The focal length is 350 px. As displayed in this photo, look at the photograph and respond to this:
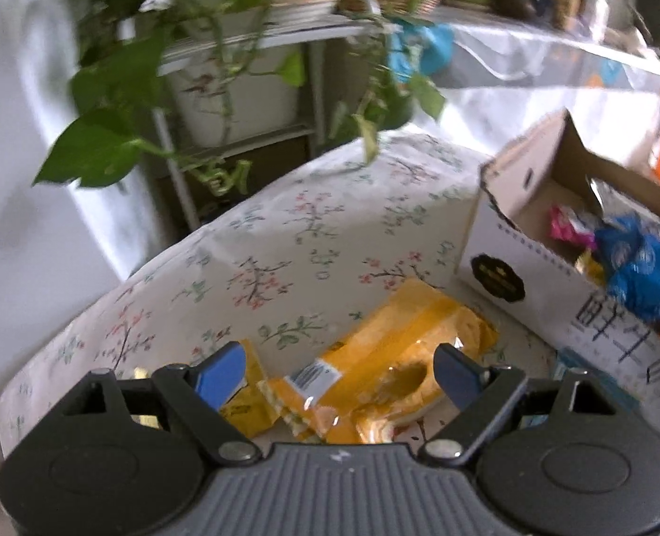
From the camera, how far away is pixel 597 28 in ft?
1.60

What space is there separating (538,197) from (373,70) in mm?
210

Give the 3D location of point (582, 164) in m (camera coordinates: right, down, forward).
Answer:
(0.248, -0.102, 0.270)

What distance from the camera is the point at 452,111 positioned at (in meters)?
0.46

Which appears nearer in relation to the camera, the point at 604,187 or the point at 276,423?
the point at 276,423

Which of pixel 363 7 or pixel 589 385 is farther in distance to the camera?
pixel 363 7

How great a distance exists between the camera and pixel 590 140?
64.9cm

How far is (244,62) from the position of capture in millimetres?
218

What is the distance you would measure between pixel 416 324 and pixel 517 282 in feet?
0.25

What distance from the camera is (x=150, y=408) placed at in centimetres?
8.5

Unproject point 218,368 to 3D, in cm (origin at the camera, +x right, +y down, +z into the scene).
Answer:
(-3.8, 3.4, 11.2)

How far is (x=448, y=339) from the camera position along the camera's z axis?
16.8 cm

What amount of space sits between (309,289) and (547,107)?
1.958ft

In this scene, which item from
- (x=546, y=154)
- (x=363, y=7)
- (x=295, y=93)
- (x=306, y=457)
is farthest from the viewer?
(x=295, y=93)

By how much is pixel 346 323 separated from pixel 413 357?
2.96 inches

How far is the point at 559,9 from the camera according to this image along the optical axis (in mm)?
514

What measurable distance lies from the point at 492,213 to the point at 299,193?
0.20m

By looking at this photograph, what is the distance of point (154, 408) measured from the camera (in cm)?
8.6

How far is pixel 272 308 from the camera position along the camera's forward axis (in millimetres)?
243

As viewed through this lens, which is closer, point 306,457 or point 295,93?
point 306,457

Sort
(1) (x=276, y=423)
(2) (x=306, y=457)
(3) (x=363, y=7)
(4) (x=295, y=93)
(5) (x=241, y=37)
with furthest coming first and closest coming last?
(4) (x=295, y=93)
(3) (x=363, y=7)
(5) (x=241, y=37)
(1) (x=276, y=423)
(2) (x=306, y=457)

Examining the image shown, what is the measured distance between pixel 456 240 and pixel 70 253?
0.31 meters

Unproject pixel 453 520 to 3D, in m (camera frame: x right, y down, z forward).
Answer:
(0.019, 0.039, 0.041)
